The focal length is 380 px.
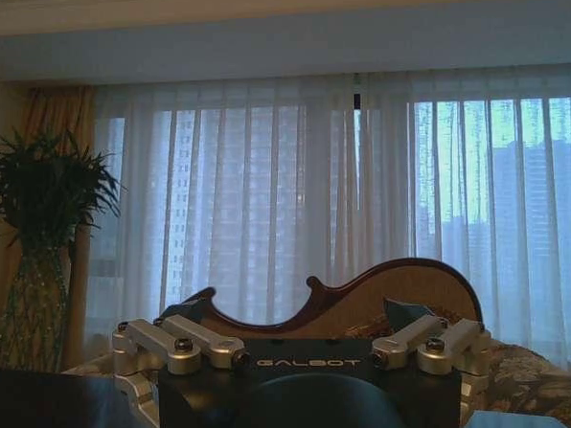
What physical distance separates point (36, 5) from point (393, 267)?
91.94 inches

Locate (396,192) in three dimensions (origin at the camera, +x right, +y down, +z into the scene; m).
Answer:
(0.740, -0.141, 2.532)

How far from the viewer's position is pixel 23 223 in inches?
75.38

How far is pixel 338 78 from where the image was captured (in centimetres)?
266.5

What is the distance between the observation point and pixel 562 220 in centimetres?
235.0

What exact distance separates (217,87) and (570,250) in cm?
257.3

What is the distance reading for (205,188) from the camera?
2680mm

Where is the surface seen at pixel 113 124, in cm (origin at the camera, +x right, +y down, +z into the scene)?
(-132.3, -68.6, 285.3)

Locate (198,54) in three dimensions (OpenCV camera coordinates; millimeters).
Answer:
(-514, -949, 2215)

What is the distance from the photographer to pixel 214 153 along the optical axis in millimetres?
2707

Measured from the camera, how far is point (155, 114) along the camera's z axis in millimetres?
2814

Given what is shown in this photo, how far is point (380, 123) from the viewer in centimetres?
260.7

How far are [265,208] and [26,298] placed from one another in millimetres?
1483

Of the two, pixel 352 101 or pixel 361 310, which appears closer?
pixel 361 310

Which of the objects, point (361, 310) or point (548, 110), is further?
point (548, 110)

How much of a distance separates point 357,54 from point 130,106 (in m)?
1.739

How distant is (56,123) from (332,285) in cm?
232.6

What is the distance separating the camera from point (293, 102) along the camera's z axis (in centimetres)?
268.1

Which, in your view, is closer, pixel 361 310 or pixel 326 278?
pixel 361 310

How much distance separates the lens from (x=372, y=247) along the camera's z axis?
8.163 ft

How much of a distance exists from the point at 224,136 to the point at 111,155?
2.939 feet
